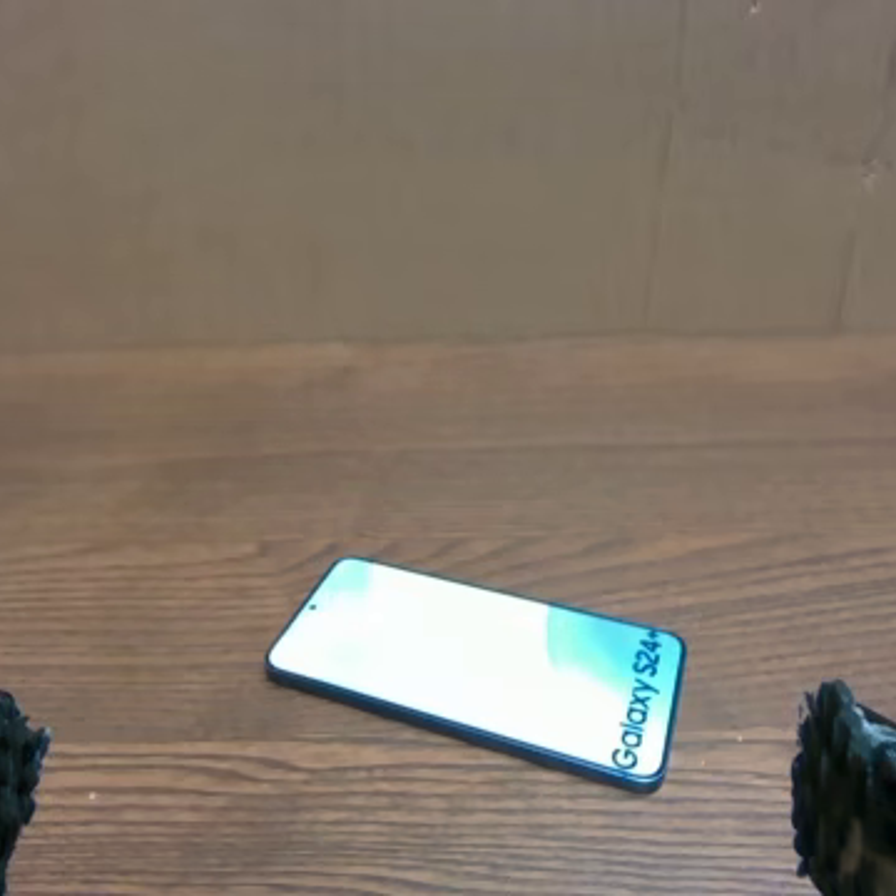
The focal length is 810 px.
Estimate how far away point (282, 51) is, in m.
0.527
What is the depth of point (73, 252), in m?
0.593
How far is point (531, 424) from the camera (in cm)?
50.1
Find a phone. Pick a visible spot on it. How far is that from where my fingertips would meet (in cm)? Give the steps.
Where the fingertips would meet: at (417, 735), depth ≈ 9.5 cm
Phone: at (531, 675), depth ≈ 31.4 cm
Ahead = object depth - fingertip depth = 31.4 - 9.5 = 21.9 cm
Right of the fingertips ≈ 4.2 cm
Down from the fingertips ≈ 5.4 cm
Straight-line distance = √(ahead² + right² + down²) = √(21.9² + 4.2² + 5.4²) = 22.9 cm
